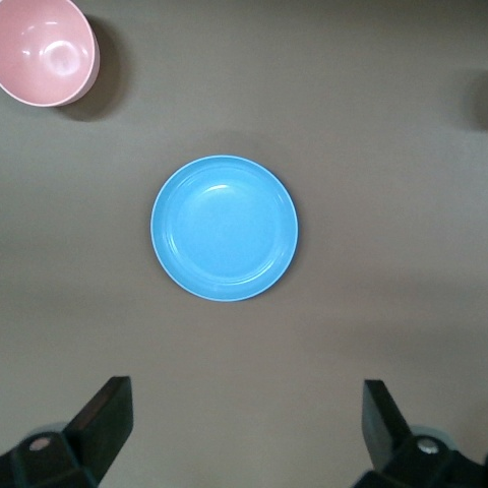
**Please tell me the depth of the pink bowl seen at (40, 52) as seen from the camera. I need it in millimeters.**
509 mm.

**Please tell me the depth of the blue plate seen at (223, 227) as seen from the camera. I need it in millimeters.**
548 mm.

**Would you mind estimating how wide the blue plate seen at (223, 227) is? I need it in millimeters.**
203 mm.

